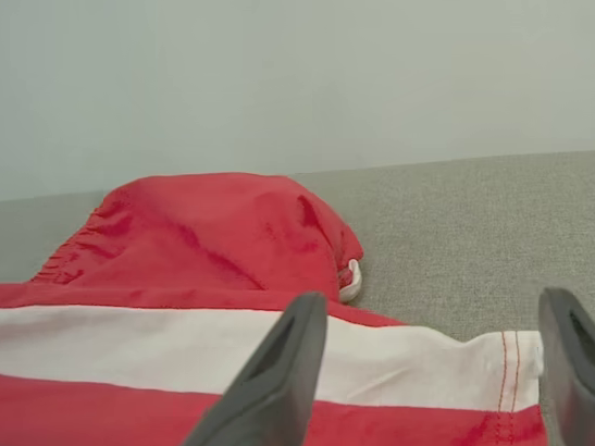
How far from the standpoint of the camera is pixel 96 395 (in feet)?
0.738

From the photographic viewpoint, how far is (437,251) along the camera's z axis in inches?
11.72

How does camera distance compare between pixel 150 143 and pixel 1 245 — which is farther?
pixel 150 143

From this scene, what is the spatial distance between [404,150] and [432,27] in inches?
5.37

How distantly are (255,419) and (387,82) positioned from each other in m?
0.561

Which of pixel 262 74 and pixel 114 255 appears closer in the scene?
pixel 114 255

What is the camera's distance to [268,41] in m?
0.625

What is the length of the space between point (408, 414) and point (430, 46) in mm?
475

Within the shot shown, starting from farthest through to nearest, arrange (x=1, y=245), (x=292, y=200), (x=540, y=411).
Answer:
(x=1, y=245), (x=292, y=200), (x=540, y=411)

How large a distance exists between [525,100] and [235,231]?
42.2 cm

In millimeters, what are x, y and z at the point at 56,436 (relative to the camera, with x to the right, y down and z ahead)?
(-87, 79, 215)

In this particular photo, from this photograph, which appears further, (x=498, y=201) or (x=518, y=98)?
(x=518, y=98)

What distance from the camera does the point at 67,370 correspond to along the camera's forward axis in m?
0.240

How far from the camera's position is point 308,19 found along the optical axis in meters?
0.600

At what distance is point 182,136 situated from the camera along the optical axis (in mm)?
712

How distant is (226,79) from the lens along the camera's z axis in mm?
660

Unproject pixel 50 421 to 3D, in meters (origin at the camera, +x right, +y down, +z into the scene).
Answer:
(-0.090, 0.075, 0.220)

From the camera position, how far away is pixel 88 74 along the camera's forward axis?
0.711m

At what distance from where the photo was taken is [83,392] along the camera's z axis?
22.9 centimetres

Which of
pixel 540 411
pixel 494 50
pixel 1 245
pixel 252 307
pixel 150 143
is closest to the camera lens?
pixel 540 411

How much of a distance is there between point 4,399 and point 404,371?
157mm

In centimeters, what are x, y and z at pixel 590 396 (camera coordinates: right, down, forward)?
(4.4, 2.6, 7.1)

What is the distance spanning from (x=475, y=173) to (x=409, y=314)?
0.182m
